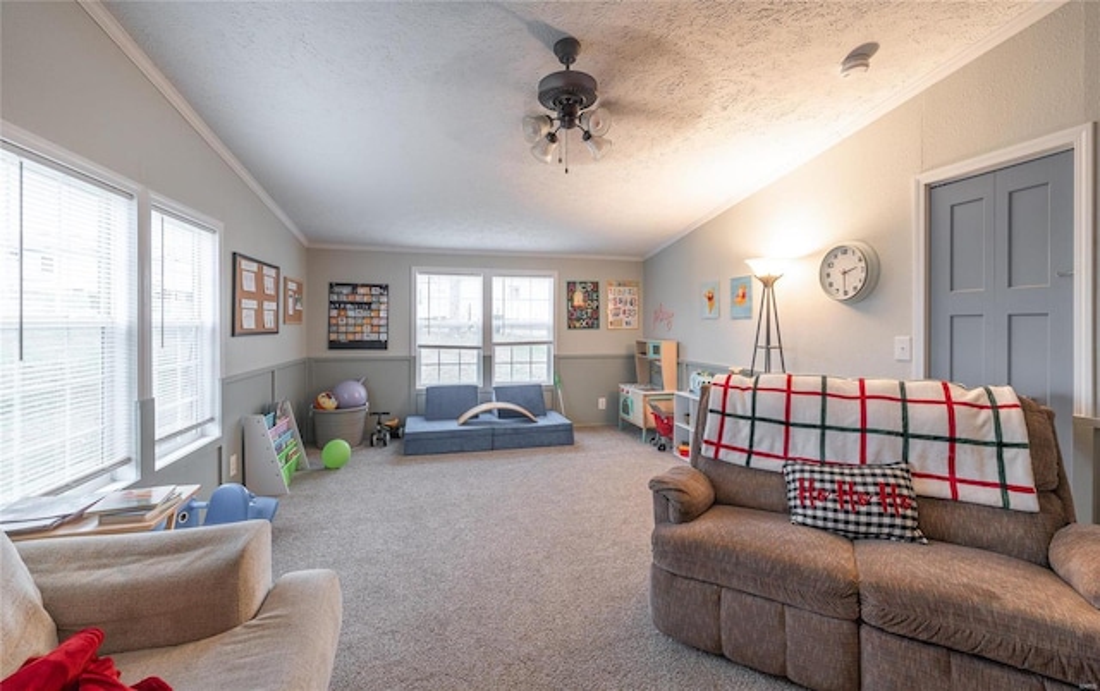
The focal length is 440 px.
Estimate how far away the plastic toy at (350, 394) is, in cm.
479.7
